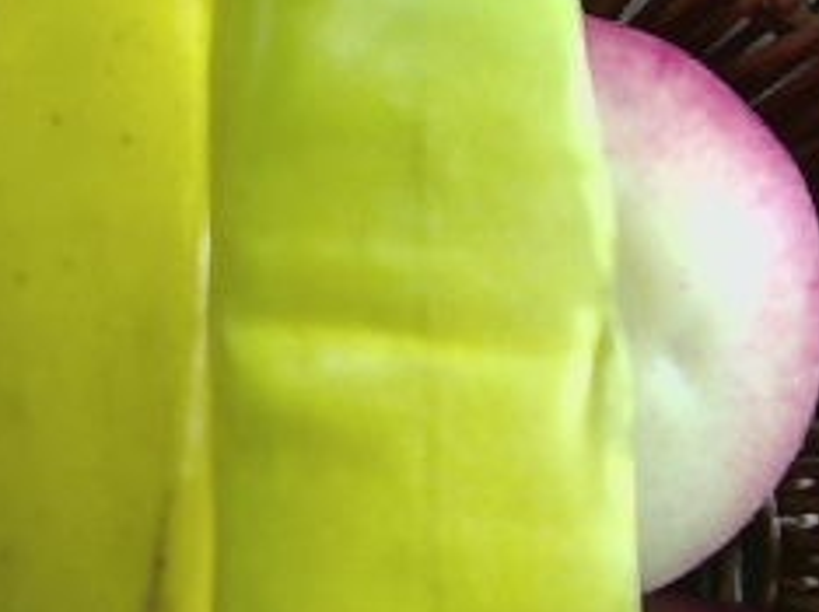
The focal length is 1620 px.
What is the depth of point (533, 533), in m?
0.10
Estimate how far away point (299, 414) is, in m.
0.10
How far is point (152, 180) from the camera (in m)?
0.16
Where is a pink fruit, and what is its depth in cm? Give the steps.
Pixel: (722, 250)
Opposite edges: (697, 60), (745, 523)
Span in pixels = √((745 - 697)² + (523 - 60)²) = 465 px
True span ≈ 5.8 cm
Depth = focal length × true span / span in pixels = 1620 × 5.8 / 465 = 20.2 cm
